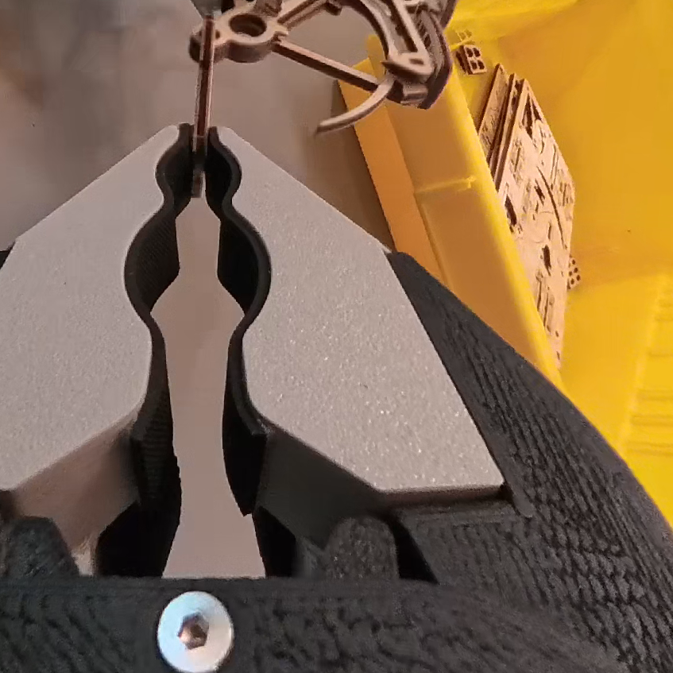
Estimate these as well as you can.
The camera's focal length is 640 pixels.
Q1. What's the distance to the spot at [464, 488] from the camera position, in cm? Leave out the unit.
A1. 7.4

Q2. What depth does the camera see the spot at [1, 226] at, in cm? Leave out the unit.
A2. 13.2

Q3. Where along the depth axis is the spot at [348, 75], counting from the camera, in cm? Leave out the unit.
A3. 15.0

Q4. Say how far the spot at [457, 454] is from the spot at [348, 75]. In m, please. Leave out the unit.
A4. 0.105

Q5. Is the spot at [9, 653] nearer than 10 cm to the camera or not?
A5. yep

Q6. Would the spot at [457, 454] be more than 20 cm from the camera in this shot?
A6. nope

